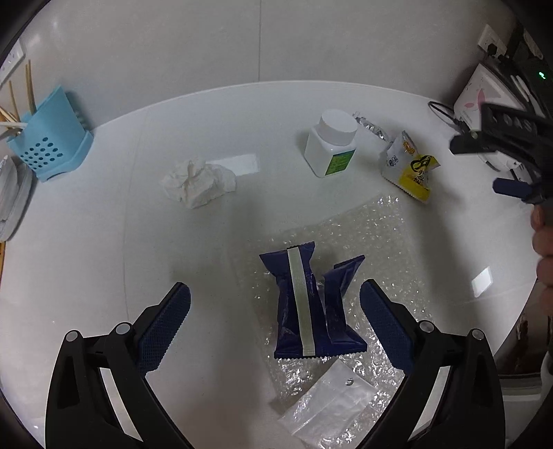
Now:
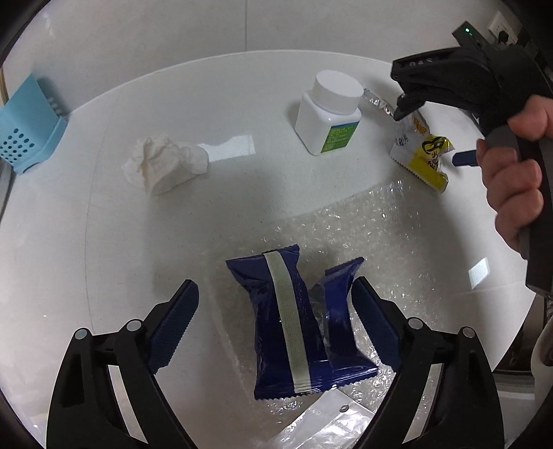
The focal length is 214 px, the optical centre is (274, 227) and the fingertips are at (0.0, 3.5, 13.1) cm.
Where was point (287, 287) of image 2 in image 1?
[300, 277]
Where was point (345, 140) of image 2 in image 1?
[344, 164]
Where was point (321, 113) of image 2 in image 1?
[325, 144]
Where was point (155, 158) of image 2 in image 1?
[195, 177]
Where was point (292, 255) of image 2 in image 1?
[308, 251]
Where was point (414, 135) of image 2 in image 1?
[404, 156]
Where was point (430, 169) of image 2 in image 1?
[416, 184]
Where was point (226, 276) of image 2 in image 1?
[256, 268]
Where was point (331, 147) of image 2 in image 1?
[333, 171]
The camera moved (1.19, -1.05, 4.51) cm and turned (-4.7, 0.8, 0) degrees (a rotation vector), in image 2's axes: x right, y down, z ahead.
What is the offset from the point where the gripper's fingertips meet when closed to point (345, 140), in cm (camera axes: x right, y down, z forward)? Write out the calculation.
In image 1: (344, 164)
Lens distortion: too large to triangulate
Depth ~ 16.6 cm
Right of the camera ~ 6.1 cm
Down from the camera ~ -7.5 cm
Offset = (right, down, depth) - fingertips = (6.1, -7.5, 16.6) - (0.0, 3.5, 13.1) = (6.1, -11.0, 3.5) cm
Between the fingers? no
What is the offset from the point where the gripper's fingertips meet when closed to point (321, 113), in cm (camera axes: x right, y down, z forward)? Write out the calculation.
In image 1: (325, 144)
Lens distortion: too large to triangulate
Depth ~ 13.6 cm
Right of the camera ~ 3.4 cm
Down from the camera ~ -8.3 cm
Offset = (right, down, depth) - fingertips = (3.4, -8.3, 13.6) - (0.0, 3.5, 13.1) = (3.4, -11.8, 0.5) cm
Between the fingers? no
